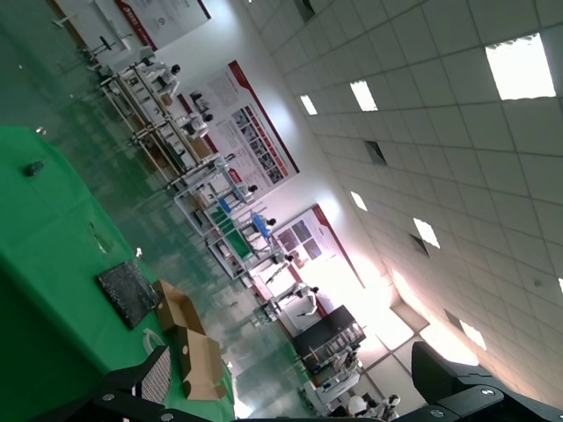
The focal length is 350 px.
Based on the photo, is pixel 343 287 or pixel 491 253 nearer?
pixel 491 253

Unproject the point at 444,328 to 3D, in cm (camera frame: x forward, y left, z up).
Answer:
(851.4, -411.3, -295.6)

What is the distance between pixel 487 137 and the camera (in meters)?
3.720

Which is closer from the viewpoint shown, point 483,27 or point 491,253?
point 483,27

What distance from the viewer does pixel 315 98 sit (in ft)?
23.659

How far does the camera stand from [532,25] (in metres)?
2.656

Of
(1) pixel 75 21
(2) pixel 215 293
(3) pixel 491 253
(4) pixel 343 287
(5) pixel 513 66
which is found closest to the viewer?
(5) pixel 513 66

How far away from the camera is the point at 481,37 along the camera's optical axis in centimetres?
309.6

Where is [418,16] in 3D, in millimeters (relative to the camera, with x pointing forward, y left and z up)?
(3586, -1460, 2030)

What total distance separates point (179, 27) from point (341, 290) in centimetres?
749.1

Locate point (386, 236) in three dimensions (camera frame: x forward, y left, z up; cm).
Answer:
(832.1, -259.0, -66.1)

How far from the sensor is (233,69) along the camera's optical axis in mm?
7675

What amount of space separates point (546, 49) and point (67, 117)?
505.3 centimetres

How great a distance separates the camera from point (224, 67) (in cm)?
761.8

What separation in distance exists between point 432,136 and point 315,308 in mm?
5597

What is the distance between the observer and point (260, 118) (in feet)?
26.422

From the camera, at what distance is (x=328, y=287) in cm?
935.0

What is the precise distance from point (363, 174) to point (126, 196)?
186.74 inches

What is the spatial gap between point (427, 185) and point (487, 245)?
1217 mm

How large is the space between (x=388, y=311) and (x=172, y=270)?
7.357 meters

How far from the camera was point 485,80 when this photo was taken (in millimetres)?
3322

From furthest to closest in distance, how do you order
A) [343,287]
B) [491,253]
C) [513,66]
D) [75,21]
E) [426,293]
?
1. [343,287]
2. [426,293]
3. [75,21]
4. [491,253]
5. [513,66]
